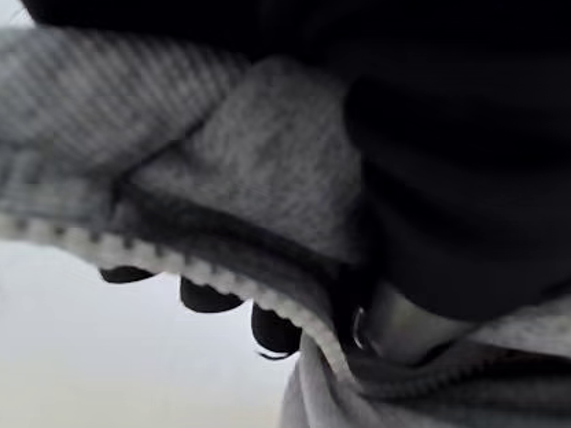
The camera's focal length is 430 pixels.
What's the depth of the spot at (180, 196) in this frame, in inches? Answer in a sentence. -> The depth of the spot at (180, 196) is 2.9in.
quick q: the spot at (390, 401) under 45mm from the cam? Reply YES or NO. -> NO
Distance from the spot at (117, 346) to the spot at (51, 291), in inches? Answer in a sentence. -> A straight line from the spot at (51, 291) to the spot at (117, 346) would be 3.3in long.
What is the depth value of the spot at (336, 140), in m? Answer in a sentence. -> From the viewpoint of this photo, the spot at (336, 140) is 0.073m away.
